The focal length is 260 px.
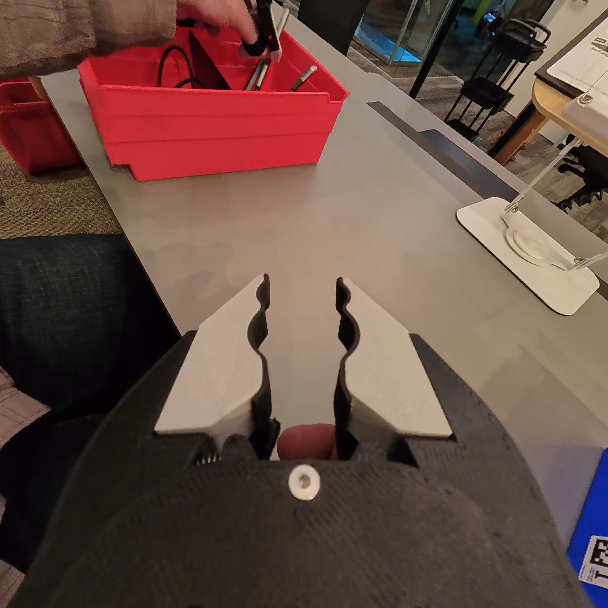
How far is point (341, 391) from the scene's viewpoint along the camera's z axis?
0.075 metres

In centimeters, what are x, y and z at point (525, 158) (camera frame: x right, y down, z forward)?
(214.1, -141.0, 253.5)

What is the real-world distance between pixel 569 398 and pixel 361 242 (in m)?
0.303

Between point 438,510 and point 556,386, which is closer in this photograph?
point 438,510

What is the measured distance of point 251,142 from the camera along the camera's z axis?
33.4cm

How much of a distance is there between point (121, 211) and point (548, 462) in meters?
0.513

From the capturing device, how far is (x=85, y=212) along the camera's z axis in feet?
3.578

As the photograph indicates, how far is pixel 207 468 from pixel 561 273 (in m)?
0.576

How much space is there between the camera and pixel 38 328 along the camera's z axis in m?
0.234

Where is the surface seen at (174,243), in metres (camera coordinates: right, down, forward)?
(-0.142, -0.066, 0.282)

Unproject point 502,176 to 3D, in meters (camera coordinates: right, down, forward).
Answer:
(0.431, -0.279, 0.570)

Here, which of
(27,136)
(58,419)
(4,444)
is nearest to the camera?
(4,444)

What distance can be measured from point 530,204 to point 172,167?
66.1cm

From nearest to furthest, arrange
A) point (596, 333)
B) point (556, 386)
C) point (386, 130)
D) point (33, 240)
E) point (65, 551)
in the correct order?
point (65, 551)
point (33, 240)
point (556, 386)
point (596, 333)
point (386, 130)

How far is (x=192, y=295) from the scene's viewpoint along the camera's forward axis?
0.845ft

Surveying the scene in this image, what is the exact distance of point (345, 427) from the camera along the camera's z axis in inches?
3.08

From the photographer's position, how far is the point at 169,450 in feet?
0.190

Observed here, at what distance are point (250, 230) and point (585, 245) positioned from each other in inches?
24.72

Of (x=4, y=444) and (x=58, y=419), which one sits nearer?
(x=4, y=444)

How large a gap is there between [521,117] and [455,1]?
0.701m

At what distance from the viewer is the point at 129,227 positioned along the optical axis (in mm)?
279

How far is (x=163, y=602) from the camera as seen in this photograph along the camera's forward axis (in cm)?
3.7

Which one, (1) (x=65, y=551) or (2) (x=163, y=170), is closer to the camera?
(1) (x=65, y=551)
